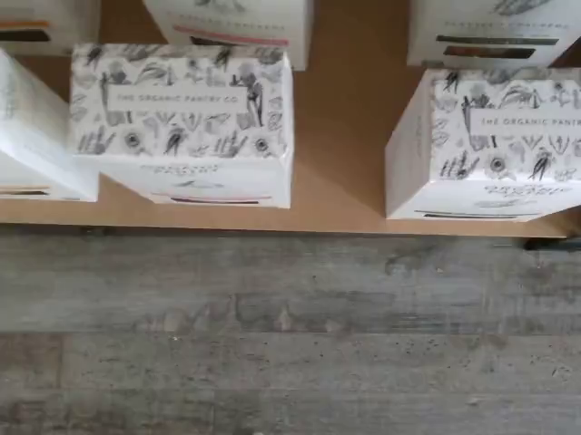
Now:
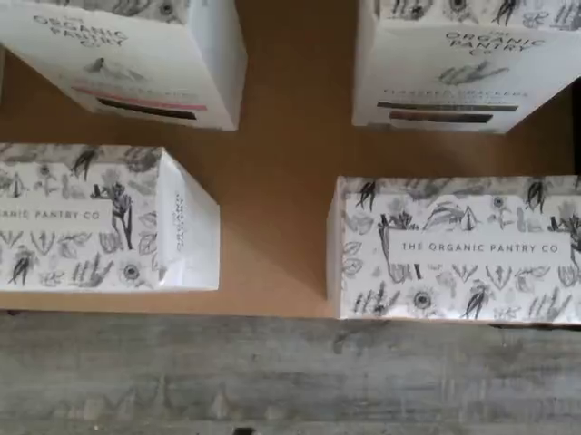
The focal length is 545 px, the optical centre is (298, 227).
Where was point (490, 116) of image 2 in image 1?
[533, 51]
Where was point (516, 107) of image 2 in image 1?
[556, 40]
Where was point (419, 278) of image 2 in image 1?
[495, 147]
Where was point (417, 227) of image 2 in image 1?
[493, 106]
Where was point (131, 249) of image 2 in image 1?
[261, 126]
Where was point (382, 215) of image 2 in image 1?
[465, 96]
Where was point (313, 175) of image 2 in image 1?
[373, 108]
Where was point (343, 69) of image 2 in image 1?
[398, 15]
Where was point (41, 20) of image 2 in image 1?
out of view
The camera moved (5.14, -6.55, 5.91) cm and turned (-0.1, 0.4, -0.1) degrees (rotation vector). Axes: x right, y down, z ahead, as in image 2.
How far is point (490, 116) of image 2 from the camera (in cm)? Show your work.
Same point in image 1: (533, 51)
Lens distortion: small
Without the rotation = (533, 51) rotated by (0.1, -0.4, 0.1) degrees = (529, 51)
Parallax in y = 51 - 116 = -65 px
Pixels from centre = 51 - 227 = -176 px
Depth = (focal length · move down - pixels from centre · move ahead) / parallax = (545 · (-6.55) - (-176) · 5.91) / (-65) = (-3569.75 - (-1040.16)) / (-65) = -2529.59 / (-65) = 38.9 cm
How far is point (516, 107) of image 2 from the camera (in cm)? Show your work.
Same point in image 1: (556, 40)
Lens distortion: small
Without the rotation = (556, 40) rotated by (0.1, -0.4, 0.1) degrees = (552, 40)
Parallax in y = 40 - 107 = -67 px
Pixels from centre = 40 - 227 = -187 px
Depth = (focal length · move down - pixels from centre · move ahead) / parallax = (545 · (-6.55) - (-187) · 5.91) / (-67) = (-3569.75 - (-1105.17)) / (-67) = -2464.58 / (-67) = 36.8 cm
